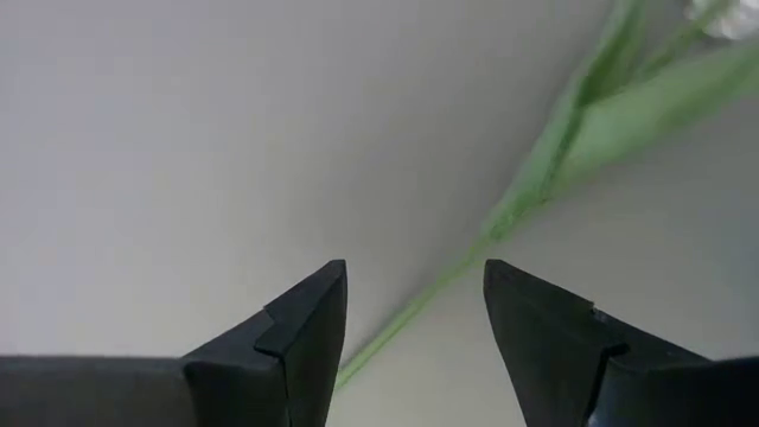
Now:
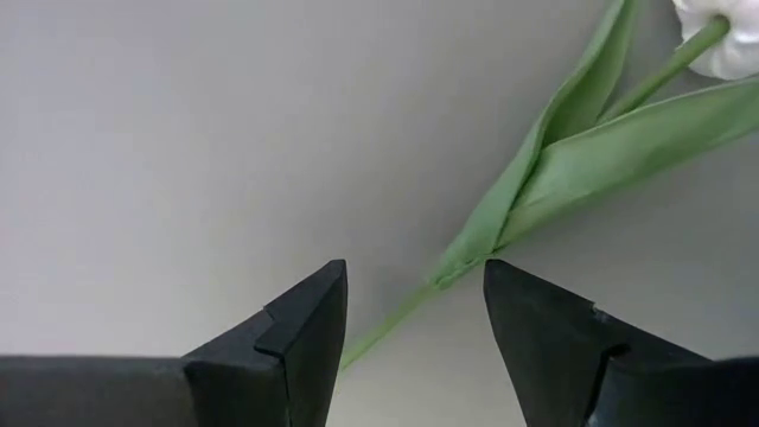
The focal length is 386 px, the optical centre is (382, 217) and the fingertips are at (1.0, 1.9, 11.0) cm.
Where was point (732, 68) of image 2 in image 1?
[741, 28]
